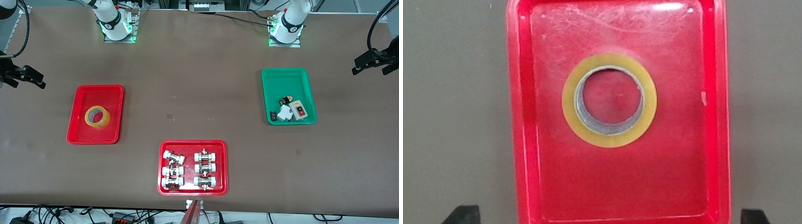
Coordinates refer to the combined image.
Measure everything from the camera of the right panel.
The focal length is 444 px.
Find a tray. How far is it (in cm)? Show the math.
Pixel: (549, 183)
Endpoints: (512, 117), (728, 109)
Apparent span = √((728 - 512)² + (117 - 109)²) = 216 px
Real span ≈ 26.7 cm
Distance from the camera = focal length · real span / apparent span = 444 · 26.7 / 216 = 54.9 cm
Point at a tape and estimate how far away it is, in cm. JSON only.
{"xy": [610, 101], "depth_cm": 57.1}
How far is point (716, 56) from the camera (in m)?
0.550
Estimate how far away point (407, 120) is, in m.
0.571
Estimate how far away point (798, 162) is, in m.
0.579
